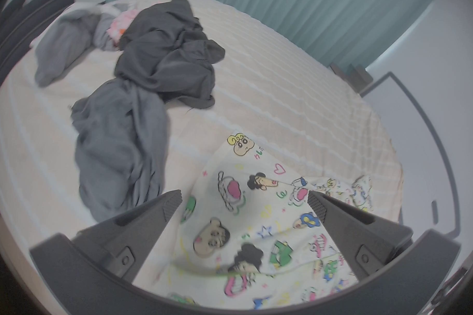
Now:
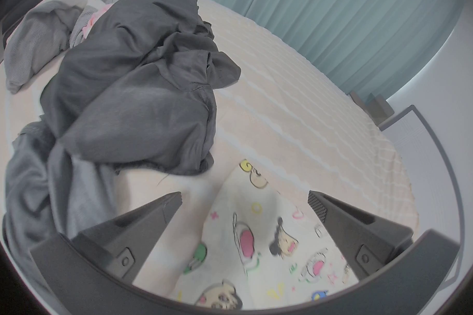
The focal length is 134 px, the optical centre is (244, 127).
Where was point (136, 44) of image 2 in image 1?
[169, 40]
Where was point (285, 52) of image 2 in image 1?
[262, 32]
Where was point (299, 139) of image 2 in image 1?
[271, 93]
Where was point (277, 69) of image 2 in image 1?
[254, 47]
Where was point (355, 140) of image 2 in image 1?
[327, 100]
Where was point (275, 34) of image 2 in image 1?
[255, 16]
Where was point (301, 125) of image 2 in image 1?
[273, 85]
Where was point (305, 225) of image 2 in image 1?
[277, 141]
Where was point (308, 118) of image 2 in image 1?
[279, 81]
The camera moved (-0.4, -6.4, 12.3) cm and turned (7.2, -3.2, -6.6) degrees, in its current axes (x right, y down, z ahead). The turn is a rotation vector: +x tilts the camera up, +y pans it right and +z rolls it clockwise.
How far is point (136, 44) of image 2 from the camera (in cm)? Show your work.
In image 1: (169, 40)
Lens distortion: too large to triangulate
Depth by eye ≈ 9.0 cm
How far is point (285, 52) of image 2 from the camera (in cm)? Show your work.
In image 1: (262, 32)
Lens distortion: too large to triangulate
Depth by eye ≈ 62.1 cm
